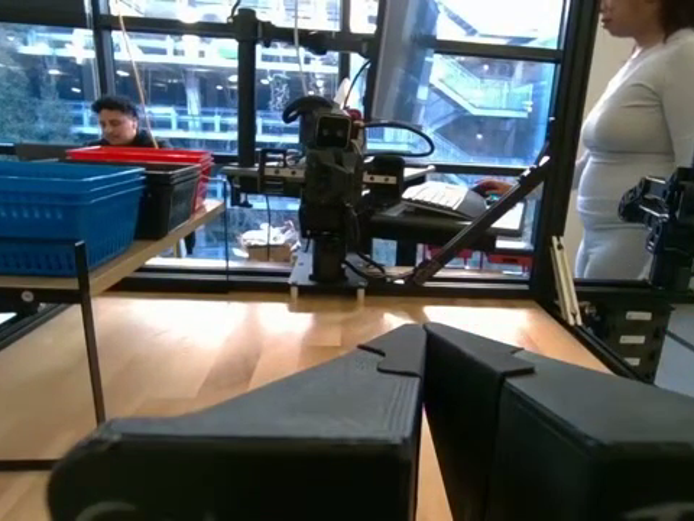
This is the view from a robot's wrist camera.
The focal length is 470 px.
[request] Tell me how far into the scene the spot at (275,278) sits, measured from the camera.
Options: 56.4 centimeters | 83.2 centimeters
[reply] 83.2 centimeters
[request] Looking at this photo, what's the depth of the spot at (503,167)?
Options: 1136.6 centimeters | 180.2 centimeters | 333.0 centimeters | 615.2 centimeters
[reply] 333.0 centimeters
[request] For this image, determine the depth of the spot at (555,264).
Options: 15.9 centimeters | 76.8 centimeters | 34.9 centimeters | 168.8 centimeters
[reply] 76.8 centimeters
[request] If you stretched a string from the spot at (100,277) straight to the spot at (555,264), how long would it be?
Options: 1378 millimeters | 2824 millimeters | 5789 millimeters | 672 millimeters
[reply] 672 millimeters
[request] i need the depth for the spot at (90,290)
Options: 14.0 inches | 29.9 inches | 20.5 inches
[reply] 14.0 inches
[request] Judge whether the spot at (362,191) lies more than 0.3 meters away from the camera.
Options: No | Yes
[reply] Yes
